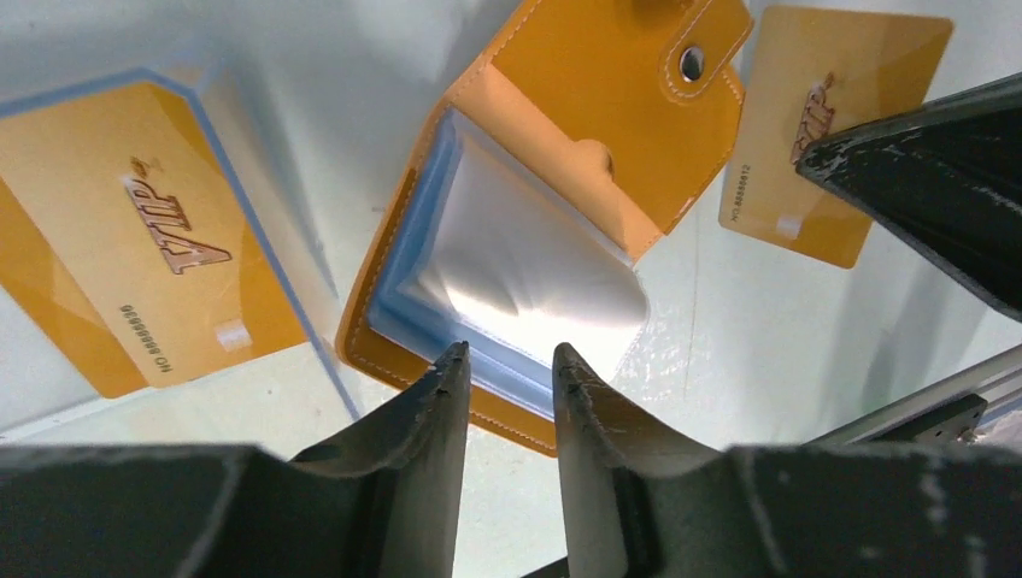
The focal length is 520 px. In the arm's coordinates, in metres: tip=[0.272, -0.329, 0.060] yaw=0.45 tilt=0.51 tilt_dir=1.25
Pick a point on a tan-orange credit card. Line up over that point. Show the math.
Tan-orange credit card: pixel (843, 63)
Going straight down, the gripper lands at: (502, 346)
Offset right in the image ≈ 0.119 m
Offset up in the image ≈ 0.072 m
Image right, in the arm's axes = (cos(yaw), sin(yaw)) = (cos(0.45), sin(0.45)) = (0.900, 0.435)
Image up, in the arm's axes = (-sin(yaw), cos(yaw)) = (-0.435, 0.900)
Move = offset right * image right + offset up * image up = 0.119 * (0.900, 0.435) + 0.072 * (-0.435, 0.900) = (0.076, 0.117) m
Target = tip + move = (0.272, -0.329) + (0.076, 0.117) = (0.348, -0.212) m
Length of the move = sqrt(0.076^2 + 0.117^2) = 0.140 m
Lined up already (within 0.02 m)? 0.140 >= 0.02, so no
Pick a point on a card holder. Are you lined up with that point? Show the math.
Card holder: pixel (598, 90)
Going straight down, the gripper lands at: (502, 346)
Offset right in the image ≈ 0.047 m
Offset up in the image ≈ 0.064 m
Image right, in the arm's axes = (cos(yaw), sin(yaw)) = (cos(0.45), sin(0.45)) = (0.900, 0.435)
Image up, in the arm's axes = (-sin(yaw), cos(yaw)) = (-0.435, 0.900)
Move = offset right * image right + offset up * image up = 0.047 * (0.900, 0.435) + 0.064 * (-0.435, 0.900) = (0.014, 0.078) m
Target = tip + move = (0.272, -0.329) + (0.014, 0.078) = (0.286, -0.251) m
Length of the move = sqrt(0.014^2 + 0.078^2) = 0.079 m
Lined up (within 0.02 m)? 0.079 >= 0.02, so no
